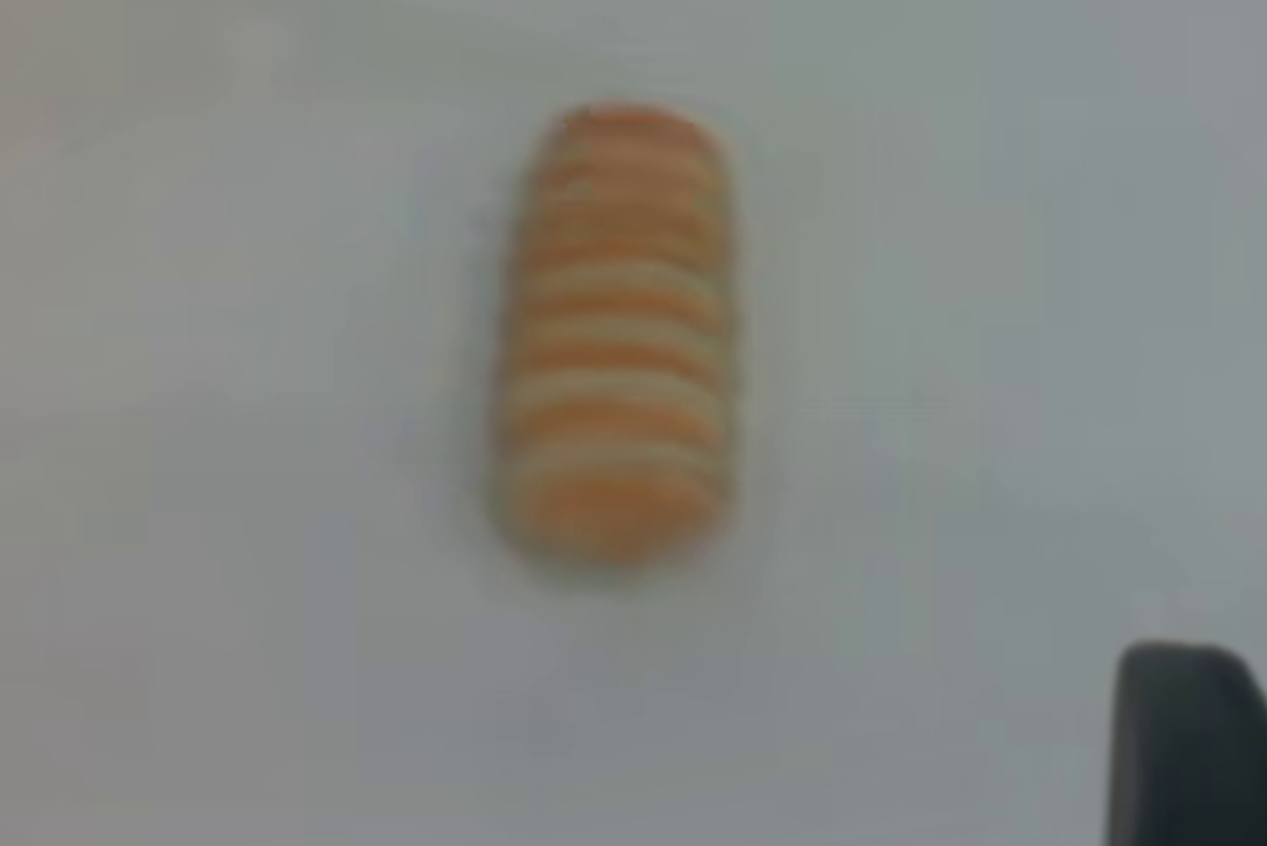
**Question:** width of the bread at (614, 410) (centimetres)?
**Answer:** About 5.9 centimetres, judging by the image.

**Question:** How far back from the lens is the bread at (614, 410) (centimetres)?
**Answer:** Looks like 48.5 centimetres.

